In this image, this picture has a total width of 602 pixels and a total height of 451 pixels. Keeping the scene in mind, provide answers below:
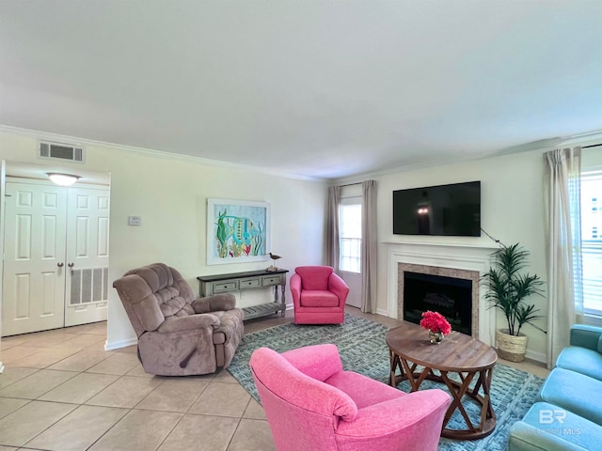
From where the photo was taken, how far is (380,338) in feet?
12.0

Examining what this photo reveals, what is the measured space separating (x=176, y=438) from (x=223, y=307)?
5.41 feet

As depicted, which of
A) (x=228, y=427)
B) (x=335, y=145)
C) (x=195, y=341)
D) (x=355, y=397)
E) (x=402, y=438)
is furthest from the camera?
(x=335, y=145)

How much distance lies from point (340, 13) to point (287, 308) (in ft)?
14.8

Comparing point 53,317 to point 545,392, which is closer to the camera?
point 545,392

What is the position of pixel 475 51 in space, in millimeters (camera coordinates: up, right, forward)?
(971, 971, 1524)

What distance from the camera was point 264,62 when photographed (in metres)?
1.65

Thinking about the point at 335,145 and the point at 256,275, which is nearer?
the point at 335,145

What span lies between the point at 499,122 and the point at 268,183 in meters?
3.29

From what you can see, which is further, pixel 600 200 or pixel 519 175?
pixel 519 175

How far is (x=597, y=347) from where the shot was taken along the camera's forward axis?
2.27 m

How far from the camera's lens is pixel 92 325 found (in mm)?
4160

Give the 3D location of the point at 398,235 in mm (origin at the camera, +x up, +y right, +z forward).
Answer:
(-163, 1611, 4535)

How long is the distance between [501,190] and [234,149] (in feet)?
11.2

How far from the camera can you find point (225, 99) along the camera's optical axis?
2.14m

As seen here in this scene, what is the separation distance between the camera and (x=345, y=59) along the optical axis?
1615 millimetres

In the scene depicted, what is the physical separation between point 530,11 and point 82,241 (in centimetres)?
537

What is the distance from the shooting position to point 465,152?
142 inches

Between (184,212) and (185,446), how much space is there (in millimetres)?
2809

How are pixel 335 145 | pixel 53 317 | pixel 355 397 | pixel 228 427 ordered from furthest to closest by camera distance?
pixel 53 317 → pixel 335 145 → pixel 228 427 → pixel 355 397

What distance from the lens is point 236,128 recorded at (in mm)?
2764

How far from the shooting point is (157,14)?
1.28 meters

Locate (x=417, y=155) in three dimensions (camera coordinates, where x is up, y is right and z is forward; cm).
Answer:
(96, 160, 377)
